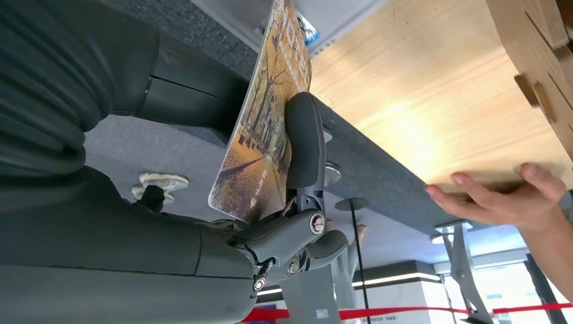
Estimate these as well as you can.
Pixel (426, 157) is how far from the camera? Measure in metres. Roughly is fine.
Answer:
The camera is 0.3 meters from pixel (426, 157).
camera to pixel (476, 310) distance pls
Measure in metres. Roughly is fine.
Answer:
Close to 2.8 meters.
